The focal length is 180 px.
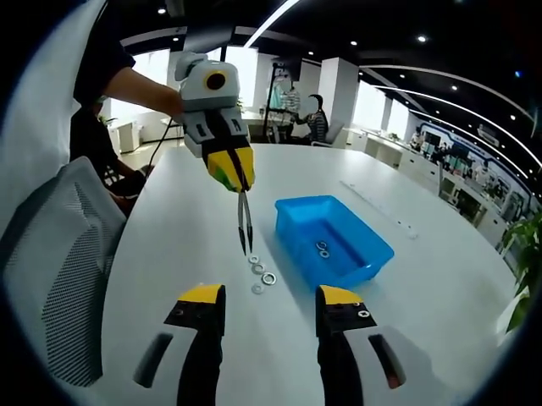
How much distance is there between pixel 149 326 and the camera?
12.9 centimetres

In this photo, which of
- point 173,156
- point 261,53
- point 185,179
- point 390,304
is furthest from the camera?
point 261,53

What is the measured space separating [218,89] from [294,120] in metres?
2.374

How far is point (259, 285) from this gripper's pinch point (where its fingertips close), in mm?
92

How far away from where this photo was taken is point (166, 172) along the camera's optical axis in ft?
1.514

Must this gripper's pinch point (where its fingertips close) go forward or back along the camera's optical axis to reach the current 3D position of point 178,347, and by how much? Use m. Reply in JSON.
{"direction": "back", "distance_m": 0.081}

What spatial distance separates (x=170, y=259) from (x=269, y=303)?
0.490 feet

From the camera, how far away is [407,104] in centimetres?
427.3

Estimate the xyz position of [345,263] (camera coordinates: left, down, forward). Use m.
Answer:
(-0.112, 0.087, 0.250)

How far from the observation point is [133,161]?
2.491 metres

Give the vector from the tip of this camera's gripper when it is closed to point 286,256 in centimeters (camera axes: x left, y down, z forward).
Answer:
(-1.7, 1.1, 13.0)

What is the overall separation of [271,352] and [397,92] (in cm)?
693.5

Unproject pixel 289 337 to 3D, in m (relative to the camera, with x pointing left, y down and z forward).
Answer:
(-0.018, 0.138, 0.152)

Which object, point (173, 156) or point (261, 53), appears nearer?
point (173, 156)

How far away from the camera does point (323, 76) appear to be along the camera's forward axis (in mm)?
3552

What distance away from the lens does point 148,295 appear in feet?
0.527

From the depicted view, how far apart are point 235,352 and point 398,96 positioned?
714.1cm

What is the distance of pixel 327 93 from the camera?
11.863 ft

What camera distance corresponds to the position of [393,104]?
4219 millimetres

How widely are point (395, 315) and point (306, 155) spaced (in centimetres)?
70.0

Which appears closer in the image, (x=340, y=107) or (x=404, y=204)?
(x=404, y=204)

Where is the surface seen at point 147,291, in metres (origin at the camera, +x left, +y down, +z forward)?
(0.155, 0.106, 0.165)

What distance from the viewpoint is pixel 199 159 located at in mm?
571

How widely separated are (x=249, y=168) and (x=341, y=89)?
4604mm

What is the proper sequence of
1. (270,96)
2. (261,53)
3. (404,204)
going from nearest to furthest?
(404,204) < (270,96) < (261,53)

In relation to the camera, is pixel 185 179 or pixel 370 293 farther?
pixel 185 179

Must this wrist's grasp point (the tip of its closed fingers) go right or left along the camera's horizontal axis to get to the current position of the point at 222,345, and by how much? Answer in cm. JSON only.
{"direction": "left", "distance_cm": 5.4}
